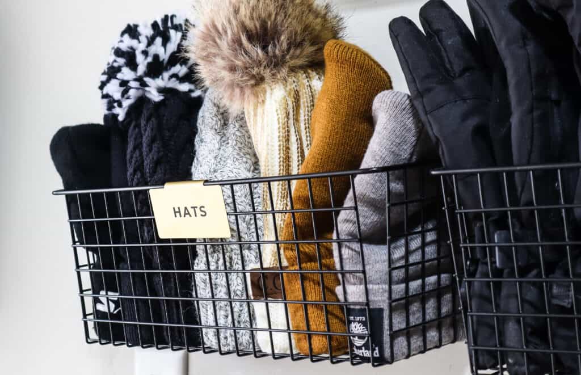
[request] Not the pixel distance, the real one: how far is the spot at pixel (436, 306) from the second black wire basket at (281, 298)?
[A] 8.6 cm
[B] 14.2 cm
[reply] [B] 14.2 cm
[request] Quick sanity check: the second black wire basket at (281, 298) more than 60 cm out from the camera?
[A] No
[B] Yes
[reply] [B] Yes
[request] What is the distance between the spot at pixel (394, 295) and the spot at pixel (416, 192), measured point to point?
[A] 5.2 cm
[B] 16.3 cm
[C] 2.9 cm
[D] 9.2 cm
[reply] [D] 9.2 cm
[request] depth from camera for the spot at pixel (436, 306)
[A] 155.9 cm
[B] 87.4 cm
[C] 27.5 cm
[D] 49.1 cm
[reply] [B] 87.4 cm
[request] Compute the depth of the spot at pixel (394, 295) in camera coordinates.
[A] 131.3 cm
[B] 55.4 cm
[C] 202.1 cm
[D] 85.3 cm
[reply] [D] 85.3 cm
